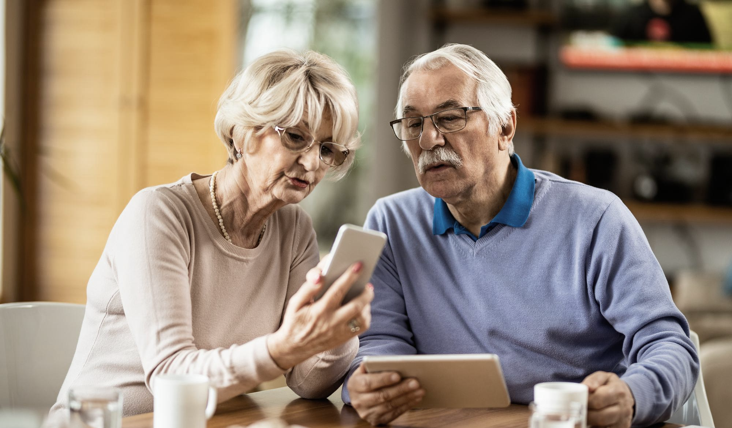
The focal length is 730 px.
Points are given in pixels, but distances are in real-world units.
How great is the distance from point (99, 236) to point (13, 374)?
2.69m

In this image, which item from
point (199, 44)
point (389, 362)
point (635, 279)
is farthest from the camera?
point (199, 44)

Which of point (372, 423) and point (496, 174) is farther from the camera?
point (496, 174)

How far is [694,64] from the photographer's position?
4.26 metres

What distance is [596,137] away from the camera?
4.38m

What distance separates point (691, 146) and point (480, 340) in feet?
10.6

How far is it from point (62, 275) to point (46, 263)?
0.12 metres

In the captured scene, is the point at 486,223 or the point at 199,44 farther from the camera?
the point at 199,44

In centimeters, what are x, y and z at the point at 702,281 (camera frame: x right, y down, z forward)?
(181, 36, 395)

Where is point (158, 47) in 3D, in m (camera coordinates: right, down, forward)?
(-1.15, -0.93, 4.07)

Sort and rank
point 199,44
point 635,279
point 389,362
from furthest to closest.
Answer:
point 199,44
point 635,279
point 389,362

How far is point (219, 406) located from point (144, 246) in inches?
12.7

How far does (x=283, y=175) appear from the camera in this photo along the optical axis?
147cm

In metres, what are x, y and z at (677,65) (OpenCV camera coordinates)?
(1.81, -0.86, 4.27)

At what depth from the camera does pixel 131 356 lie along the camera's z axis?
1.43 meters

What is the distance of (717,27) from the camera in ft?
13.8

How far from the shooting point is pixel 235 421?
1236 mm

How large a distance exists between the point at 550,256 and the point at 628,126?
285cm

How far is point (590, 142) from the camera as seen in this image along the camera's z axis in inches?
174

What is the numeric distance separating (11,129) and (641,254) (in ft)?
12.0

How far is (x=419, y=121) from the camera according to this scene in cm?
171

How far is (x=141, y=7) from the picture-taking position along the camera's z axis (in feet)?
13.2
